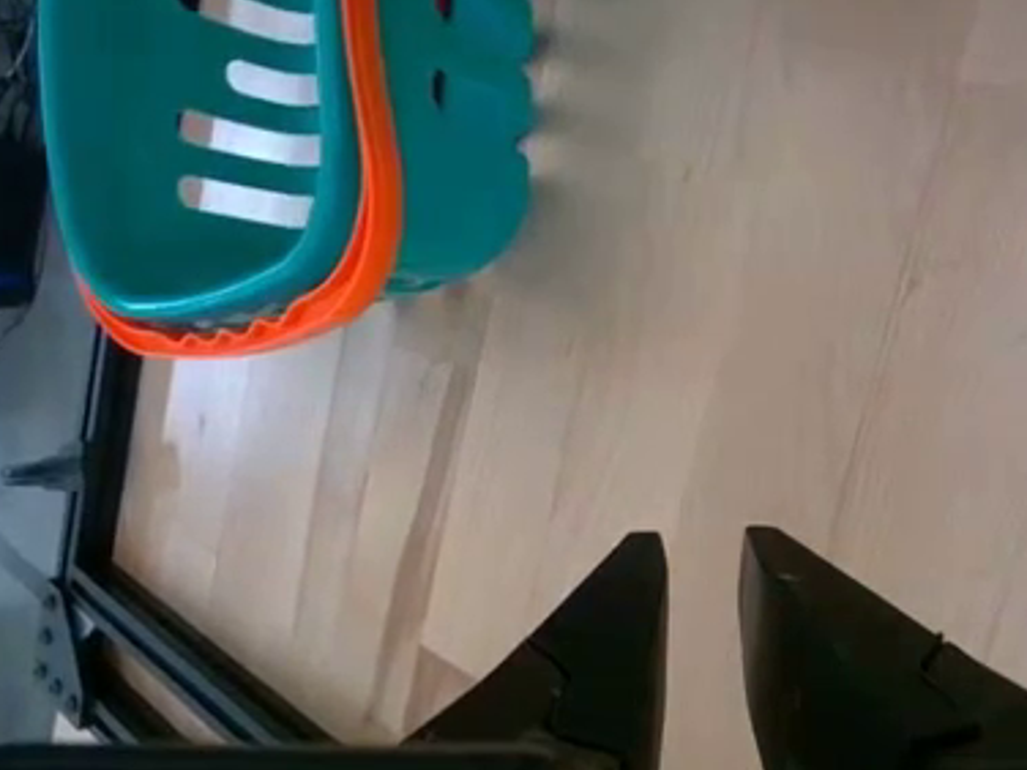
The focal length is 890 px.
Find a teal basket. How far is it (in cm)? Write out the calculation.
Location: (146, 64)
Opposite edges: (45, 124), (531, 124)
Size in pixels = 531 - 45 = 486 px
Physical size: about 16.8 cm
Depth = focal length * physical size / size in pixels = 890 * 16.8 / 486 = 30.8 cm
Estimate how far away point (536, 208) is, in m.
0.306
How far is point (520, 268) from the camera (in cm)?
31.0
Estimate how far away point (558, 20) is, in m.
0.301
